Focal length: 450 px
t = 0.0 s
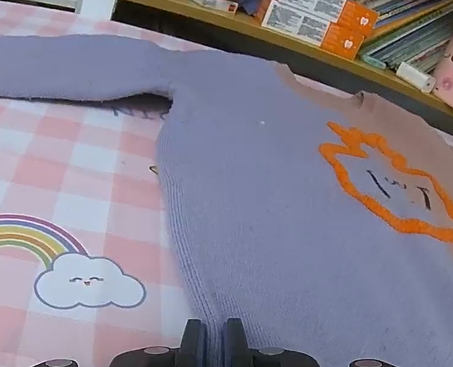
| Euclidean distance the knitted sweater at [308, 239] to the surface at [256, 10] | 44.9 centimetres |
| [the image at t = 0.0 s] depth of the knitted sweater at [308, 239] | 23.3 centimetres |
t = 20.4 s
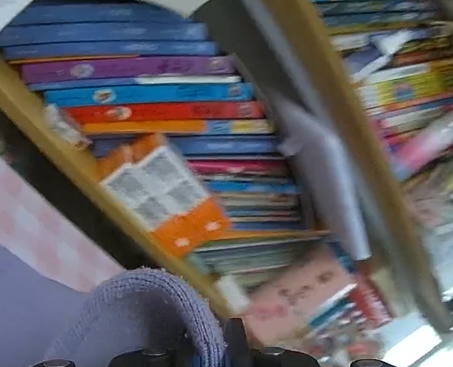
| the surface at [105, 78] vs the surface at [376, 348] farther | the surface at [376, 348] |
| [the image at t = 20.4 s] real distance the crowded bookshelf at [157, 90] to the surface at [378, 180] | 32.1 centimetres |
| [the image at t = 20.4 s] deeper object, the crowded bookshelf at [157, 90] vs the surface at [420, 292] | the surface at [420, 292] |
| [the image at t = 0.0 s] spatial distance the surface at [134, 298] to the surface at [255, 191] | 11.2 centimetres |
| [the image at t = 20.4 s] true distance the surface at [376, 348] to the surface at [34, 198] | 72.2 centimetres |
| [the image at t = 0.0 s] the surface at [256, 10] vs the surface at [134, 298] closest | the surface at [134, 298] |
